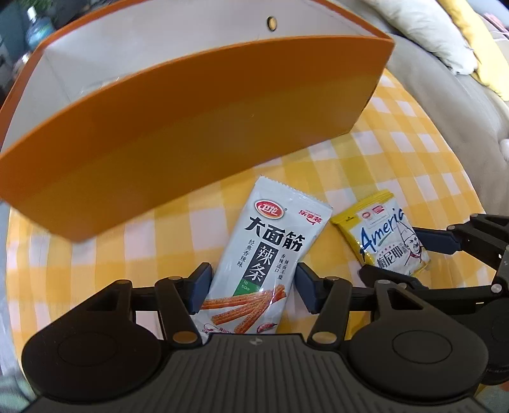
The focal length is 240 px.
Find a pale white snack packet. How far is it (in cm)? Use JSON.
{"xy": [280, 221], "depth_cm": 15.4}
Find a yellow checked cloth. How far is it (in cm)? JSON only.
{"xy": [394, 149], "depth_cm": 22.4}
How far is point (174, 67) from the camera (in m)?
0.087
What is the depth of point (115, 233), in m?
0.168
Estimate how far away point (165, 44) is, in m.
0.232
